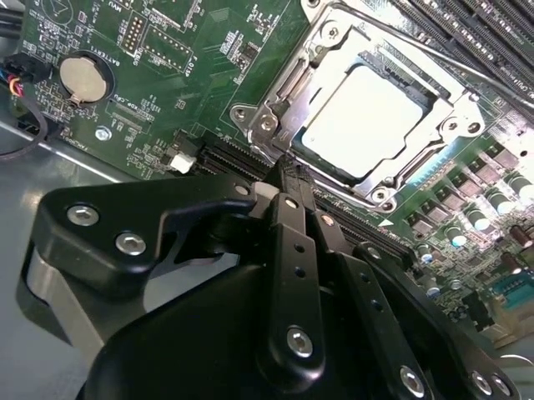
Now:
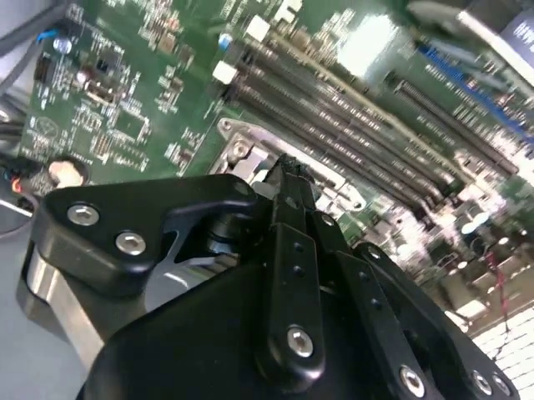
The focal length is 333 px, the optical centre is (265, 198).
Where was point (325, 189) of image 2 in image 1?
[438, 101]
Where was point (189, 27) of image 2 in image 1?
out of view
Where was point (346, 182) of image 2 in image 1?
[466, 92]
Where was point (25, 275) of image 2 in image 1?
on the gripper
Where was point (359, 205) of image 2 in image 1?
[476, 127]
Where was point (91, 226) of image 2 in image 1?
on the gripper
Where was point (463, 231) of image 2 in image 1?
out of view
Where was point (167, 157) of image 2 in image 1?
[223, 53]
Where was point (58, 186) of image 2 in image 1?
[72, 101]
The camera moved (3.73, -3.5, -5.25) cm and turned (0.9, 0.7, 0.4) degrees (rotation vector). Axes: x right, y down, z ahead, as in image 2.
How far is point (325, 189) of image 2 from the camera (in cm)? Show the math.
In image 1: (438, 101)
Lens distortion: small
Without the rotation = (438, 101) rotated by (-0.9, -0.7, -0.4) degrees = (431, 106)
Disparity in x = 431 - 325 = 106 px
Pixels from centre = 431 - 265 = 166 px
Depth = (focal length * move right - pixels from centre * move ahead) / disparity = (333 * 3.73 - 166 * (-5.25)) / 106 = (1242.09 - (-871.5)) / 106 = 2113.59 / 106 = 19.9 cm
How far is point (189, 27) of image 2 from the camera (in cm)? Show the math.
In image 1: out of view, so can't triangulate
Depth ≈ 15.3 cm
